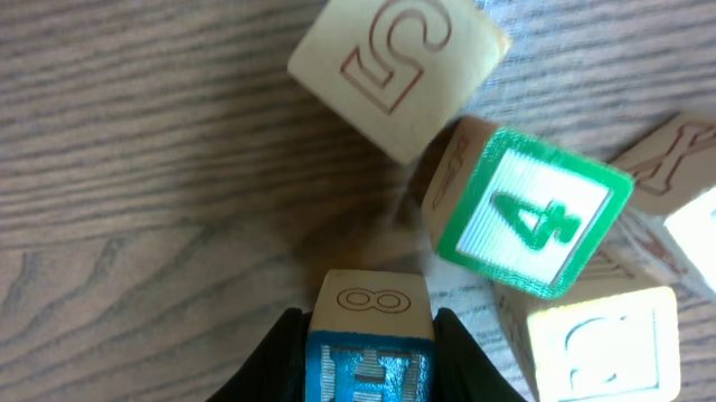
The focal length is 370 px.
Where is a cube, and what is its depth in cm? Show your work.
Pixel: (523, 202)
Endpoints: (492, 278), (548, 144)
Apparent size = sqrt((548 - 492)^2 + (278 - 144)^2) = 145 px
Real size ≈ 2.9 cm
Depth = focal length * real size / apparent size = 370 * 2.9 / 145 = 7.4 cm
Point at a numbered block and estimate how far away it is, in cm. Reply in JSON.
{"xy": [394, 57], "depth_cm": 6.5}
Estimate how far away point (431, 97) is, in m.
0.07
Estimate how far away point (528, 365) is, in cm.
8.8
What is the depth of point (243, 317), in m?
0.12
